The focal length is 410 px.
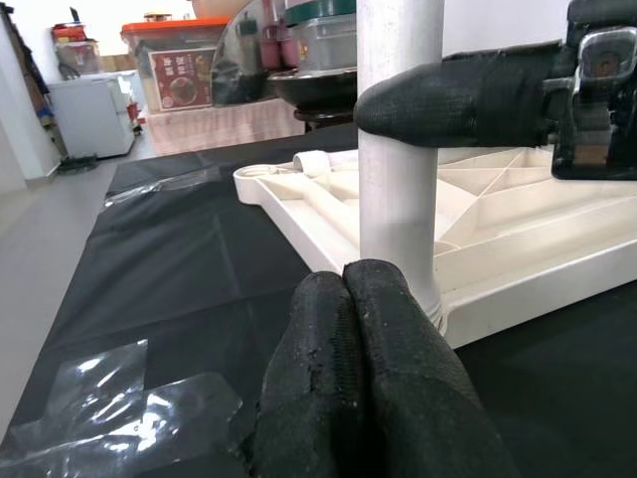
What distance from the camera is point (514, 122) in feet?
0.436

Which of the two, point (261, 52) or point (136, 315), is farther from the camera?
point (261, 52)

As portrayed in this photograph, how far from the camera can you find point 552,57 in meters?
0.123

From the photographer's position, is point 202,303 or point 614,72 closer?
point 614,72

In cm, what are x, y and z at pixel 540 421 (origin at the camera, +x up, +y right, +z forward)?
(-8.9, 10.8, 19.9)

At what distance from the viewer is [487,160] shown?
0.440 metres

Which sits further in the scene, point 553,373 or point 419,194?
point 553,373

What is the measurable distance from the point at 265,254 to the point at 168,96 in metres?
1.037

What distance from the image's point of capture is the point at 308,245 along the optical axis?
1.026ft

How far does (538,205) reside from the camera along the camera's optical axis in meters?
0.324

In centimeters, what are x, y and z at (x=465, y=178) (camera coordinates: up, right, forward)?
(6.0, 14.6, 40.8)

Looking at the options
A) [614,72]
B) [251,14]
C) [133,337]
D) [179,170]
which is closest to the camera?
[614,72]

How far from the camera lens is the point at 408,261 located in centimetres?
18.8

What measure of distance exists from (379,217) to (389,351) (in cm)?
12.3

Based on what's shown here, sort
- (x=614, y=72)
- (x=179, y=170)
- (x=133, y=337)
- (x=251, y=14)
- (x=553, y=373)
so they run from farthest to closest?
(x=251, y=14) → (x=179, y=170) → (x=133, y=337) → (x=553, y=373) → (x=614, y=72)

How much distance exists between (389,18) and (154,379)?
0.233 meters

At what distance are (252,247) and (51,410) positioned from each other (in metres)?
0.206

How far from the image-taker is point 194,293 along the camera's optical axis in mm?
337

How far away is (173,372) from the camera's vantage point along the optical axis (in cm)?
25.7

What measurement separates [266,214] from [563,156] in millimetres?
361

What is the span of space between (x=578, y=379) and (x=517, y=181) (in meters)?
0.209

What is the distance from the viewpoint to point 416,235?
0.183 metres

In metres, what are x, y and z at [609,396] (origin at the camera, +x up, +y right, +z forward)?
(-0.080, 0.148, 0.208)
